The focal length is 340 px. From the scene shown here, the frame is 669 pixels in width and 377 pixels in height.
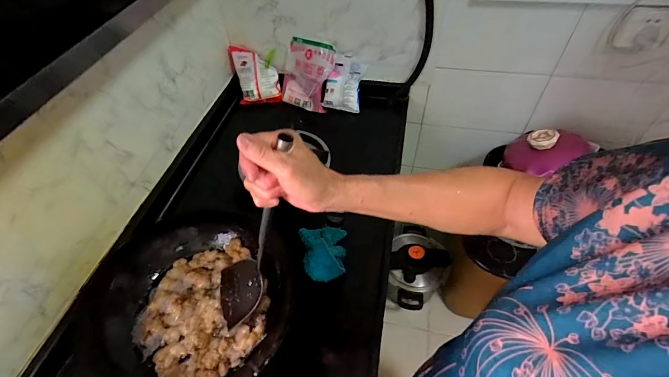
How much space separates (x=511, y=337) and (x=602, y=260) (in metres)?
0.073

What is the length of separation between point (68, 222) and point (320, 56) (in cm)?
76.6

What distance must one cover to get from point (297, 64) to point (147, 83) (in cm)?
47.6

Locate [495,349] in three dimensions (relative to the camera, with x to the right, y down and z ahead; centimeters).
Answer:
(10.8, 10.8, 23.1)

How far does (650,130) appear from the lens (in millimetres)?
1046

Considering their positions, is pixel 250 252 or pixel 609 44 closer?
pixel 250 252

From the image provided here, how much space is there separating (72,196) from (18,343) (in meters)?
0.238

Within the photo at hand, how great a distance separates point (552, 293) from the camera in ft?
0.741

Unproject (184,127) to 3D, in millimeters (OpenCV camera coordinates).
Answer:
(-408, -166, 905)

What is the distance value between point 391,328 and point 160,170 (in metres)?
1.135

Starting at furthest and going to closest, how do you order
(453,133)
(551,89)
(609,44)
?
(453,133)
(551,89)
(609,44)

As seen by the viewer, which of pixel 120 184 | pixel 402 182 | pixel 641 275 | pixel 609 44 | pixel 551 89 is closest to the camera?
pixel 641 275

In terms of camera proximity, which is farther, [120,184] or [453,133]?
[453,133]

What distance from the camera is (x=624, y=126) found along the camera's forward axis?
1056mm

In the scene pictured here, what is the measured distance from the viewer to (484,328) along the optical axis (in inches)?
9.72

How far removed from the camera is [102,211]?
653 millimetres

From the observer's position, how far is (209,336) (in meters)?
0.536

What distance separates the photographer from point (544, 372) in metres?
0.202

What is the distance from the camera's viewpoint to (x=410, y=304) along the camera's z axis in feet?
4.327

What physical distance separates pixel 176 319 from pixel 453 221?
465 millimetres

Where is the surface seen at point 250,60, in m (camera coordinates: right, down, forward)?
(-0.276, -0.419, 1.091)

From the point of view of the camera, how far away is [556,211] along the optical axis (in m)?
0.314

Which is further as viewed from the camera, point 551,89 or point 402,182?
point 551,89
